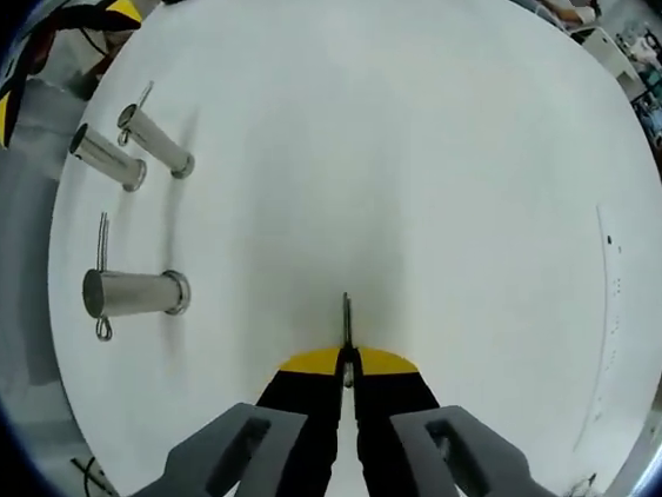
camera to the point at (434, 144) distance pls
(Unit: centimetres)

13.7 cm

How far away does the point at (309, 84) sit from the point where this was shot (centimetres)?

14.3 cm

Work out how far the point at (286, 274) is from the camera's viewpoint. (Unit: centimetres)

12.7 cm

